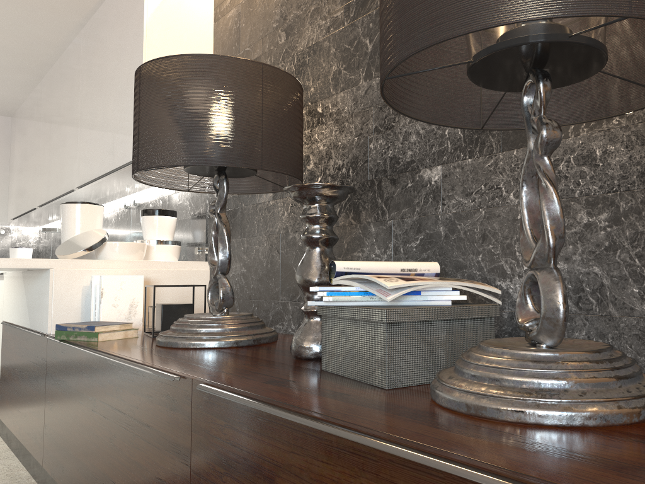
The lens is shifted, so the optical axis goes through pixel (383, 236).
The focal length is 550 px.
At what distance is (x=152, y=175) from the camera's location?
210cm

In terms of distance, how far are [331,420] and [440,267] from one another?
2.77 feet

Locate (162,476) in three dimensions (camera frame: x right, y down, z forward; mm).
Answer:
(-534, 578, 1337)

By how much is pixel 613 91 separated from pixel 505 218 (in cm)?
41

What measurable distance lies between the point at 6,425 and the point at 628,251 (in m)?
3.17

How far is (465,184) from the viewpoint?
1.59 m

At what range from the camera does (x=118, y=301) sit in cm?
238

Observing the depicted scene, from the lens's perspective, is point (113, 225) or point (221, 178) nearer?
point (221, 178)

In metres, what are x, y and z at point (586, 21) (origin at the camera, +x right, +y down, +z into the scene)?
(0.35, -0.37, 0.95)

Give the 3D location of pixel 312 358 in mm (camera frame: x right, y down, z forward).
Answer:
(-194, 330, 1502)

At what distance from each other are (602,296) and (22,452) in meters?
2.88

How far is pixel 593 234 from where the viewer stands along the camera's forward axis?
1.30m

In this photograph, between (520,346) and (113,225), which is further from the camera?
(113,225)

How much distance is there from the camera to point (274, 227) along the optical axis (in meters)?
2.35

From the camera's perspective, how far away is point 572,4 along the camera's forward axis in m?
0.76

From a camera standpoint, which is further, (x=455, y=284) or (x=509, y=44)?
(x=455, y=284)

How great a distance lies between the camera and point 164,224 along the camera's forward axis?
2.84 meters

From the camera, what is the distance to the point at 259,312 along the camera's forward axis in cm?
241

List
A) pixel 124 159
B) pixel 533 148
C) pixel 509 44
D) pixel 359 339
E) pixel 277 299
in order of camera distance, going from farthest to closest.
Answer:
pixel 124 159, pixel 277 299, pixel 359 339, pixel 533 148, pixel 509 44

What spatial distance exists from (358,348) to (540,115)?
1.98 ft

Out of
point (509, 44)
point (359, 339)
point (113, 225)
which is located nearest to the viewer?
point (509, 44)

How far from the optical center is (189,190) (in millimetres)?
2223

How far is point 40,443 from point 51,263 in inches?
29.4
